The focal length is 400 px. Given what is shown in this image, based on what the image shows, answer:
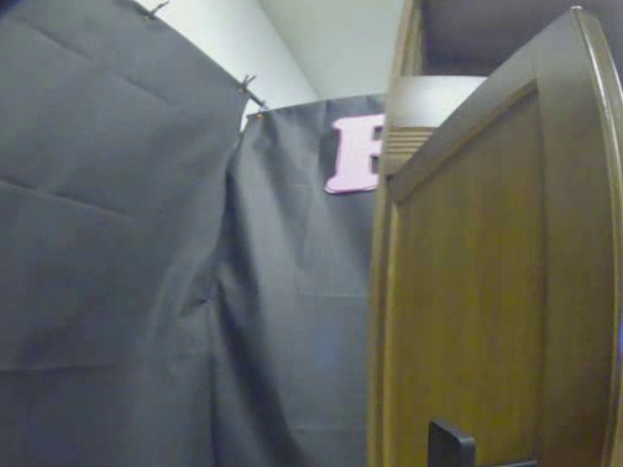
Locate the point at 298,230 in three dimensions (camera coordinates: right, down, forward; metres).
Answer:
(-0.040, -0.012, 1.195)

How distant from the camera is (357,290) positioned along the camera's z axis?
105.5 cm

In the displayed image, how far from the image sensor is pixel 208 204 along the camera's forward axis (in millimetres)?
1266

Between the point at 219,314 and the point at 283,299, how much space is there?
207mm

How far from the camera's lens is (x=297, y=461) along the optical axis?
909mm

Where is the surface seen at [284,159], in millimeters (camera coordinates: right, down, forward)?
(-100, -284, 1335)

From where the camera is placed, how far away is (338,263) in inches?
43.70

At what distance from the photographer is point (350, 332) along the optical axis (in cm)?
100.9

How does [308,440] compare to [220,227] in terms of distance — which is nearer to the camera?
[308,440]

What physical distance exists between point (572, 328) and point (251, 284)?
1069mm

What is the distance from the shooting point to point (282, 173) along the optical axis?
1309mm

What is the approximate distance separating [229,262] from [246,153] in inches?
17.99

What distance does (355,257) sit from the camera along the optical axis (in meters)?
1.103

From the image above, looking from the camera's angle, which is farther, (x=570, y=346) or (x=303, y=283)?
(x=303, y=283)

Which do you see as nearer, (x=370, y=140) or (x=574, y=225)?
(x=574, y=225)

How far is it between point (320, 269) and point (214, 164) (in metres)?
0.573

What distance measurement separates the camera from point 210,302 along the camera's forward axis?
1.161 meters

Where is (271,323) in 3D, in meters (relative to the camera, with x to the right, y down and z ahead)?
(-0.119, 0.279, 1.093)

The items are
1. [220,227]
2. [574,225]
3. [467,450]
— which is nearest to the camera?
[467,450]

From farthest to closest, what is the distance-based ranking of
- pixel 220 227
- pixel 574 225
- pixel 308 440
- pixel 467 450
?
pixel 220 227 → pixel 308 440 → pixel 574 225 → pixel 467 450

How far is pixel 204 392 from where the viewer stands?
103.8 centimetres

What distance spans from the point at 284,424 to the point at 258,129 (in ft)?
3.732

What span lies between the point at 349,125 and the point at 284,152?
240 millimetres
